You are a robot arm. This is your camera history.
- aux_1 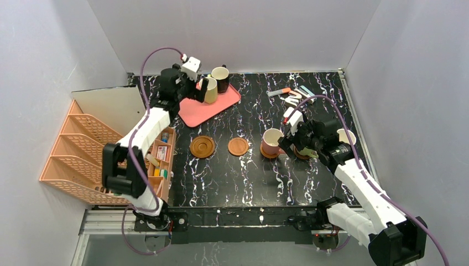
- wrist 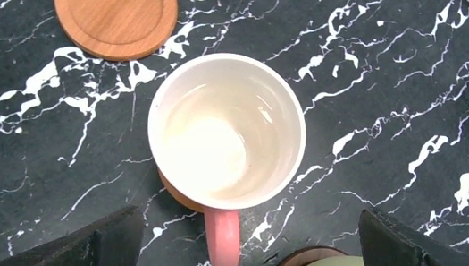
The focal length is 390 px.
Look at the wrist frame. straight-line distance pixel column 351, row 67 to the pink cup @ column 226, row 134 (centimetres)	13.1
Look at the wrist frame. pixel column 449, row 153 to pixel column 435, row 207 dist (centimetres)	5.3
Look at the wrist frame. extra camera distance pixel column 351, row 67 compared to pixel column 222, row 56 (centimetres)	13.4
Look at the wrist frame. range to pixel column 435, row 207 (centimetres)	32.7
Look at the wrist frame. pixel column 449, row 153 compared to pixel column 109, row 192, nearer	pixel column 109, row 192
